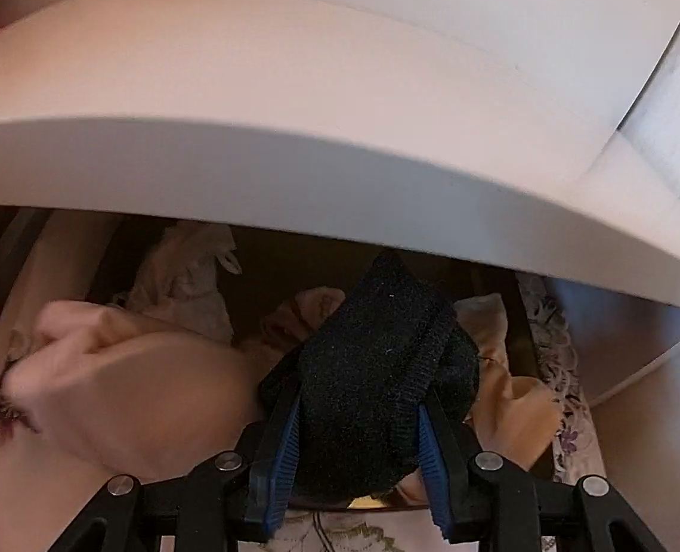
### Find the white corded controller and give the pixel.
I don't see any white corded controller in this image.

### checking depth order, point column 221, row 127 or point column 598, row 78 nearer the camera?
Point column 221, row 127

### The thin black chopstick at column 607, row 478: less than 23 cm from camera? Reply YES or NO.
The camera can't see the thin black chopstick from here.

